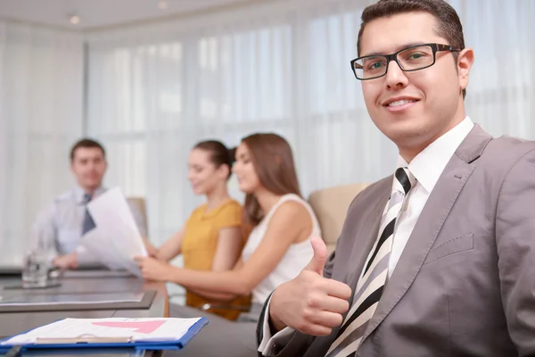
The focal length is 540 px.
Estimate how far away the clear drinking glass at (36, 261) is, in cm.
198.6
